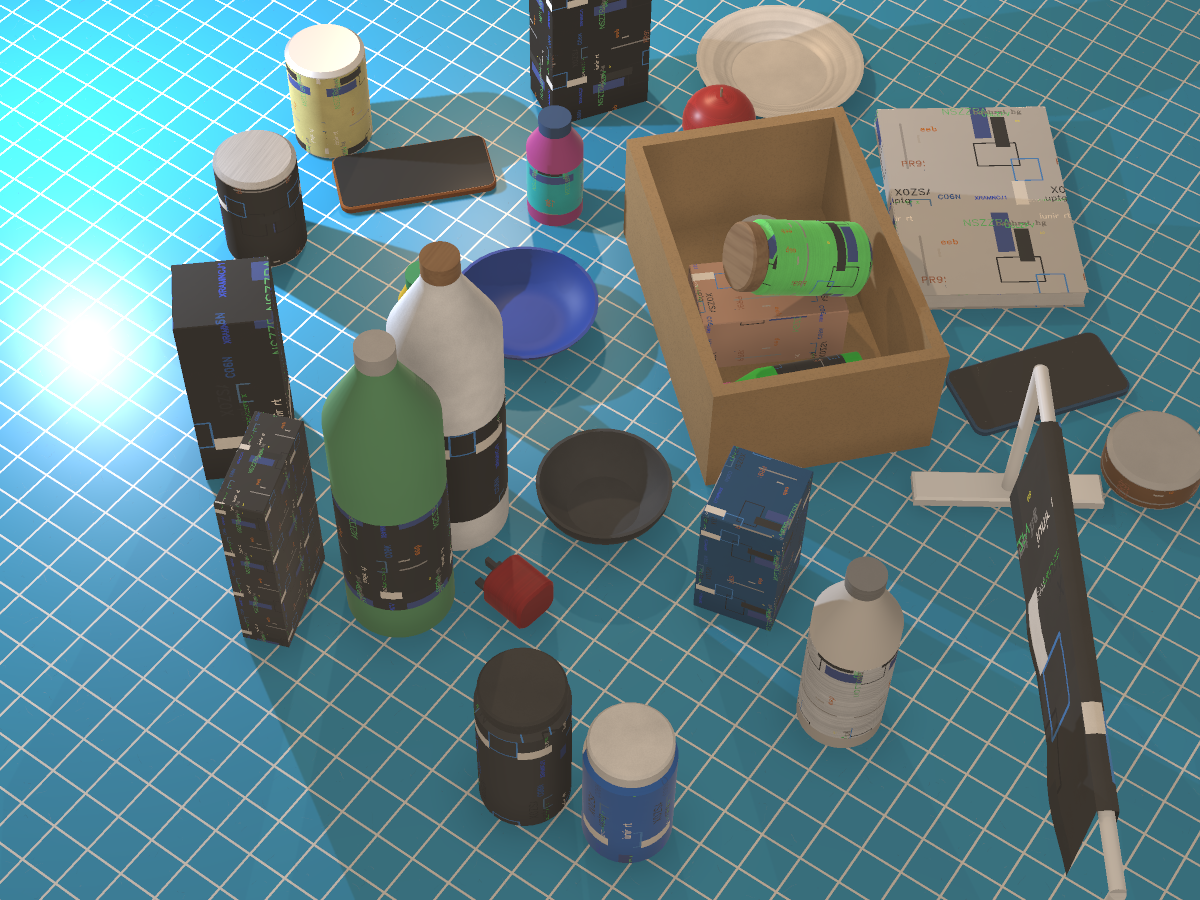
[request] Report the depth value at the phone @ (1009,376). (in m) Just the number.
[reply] 1.86
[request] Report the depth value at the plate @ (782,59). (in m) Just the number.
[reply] 2.11
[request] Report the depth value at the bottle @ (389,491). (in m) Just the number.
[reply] 1.54
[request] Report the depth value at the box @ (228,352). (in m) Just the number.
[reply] 1.66
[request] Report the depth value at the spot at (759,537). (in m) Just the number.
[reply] 1.61
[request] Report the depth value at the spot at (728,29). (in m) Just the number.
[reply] 2.12
